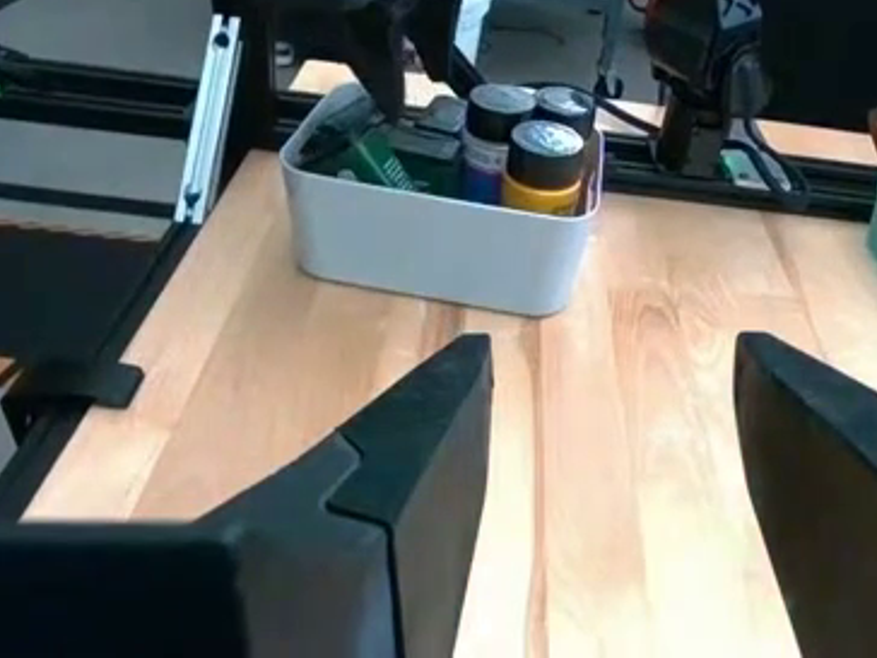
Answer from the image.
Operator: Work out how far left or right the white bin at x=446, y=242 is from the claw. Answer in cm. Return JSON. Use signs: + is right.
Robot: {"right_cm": -6.5}
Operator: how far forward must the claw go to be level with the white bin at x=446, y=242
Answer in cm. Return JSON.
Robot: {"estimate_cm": 33.9}
